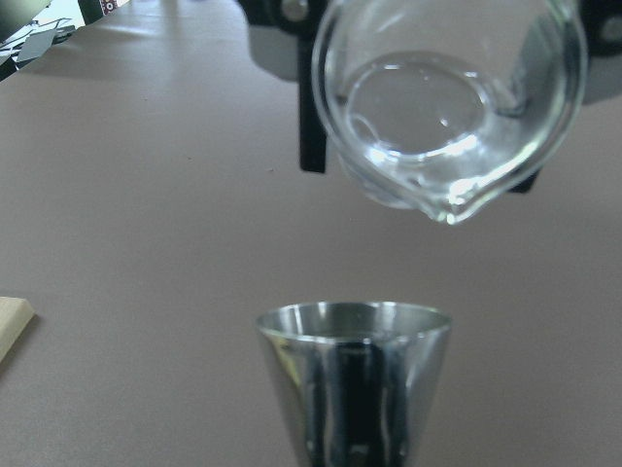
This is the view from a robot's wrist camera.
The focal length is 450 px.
Input: Tell me the distance from the viewpoint to point (252, 423). Tell me briefly.
Output: In camera coordinates, point (252, 423) has a depth of 27.4 cm.
Input: Could you tell me how far apart point (252, 423) and point (471, 200) really are? Answer in a sentence.
Output: In the real scene, point (252, 423) and point (471, 200) are separated by 22.3 cm, point to point.
Input: Depth to point (2, 230), please. Answer in a sentence.
Output: Relative to the camera, point (2, 230) sits at a depth of 41.0 cm.
Input: farther from camera: point (468, 343) than point (367, 20)?
Output: yes
Input: quick q: point (471, 200) under 30 cm from the cam?
Output: yes
Input: Find the real distance, not the image one, between the pinched spout seen at (451, 202) and point (367, 20). Answer in a sentence.
Output: The distance of the pinched spout seen at (451, 202) from point (367, 20) is about 4.3 cm.
Input: distance from camera to the pinched spout seen at (451, 202)? Answer in a sentence.
Output: The camera's distance to the pinched spout seen at (451, 202) comes out to 10.2 cm.
Input: Point (284, 425) and point (2, 230): distance? Tell me briefly.
Output: The straight-line distance between point (284, 425) and point (2, 230) is 32.1 cm.
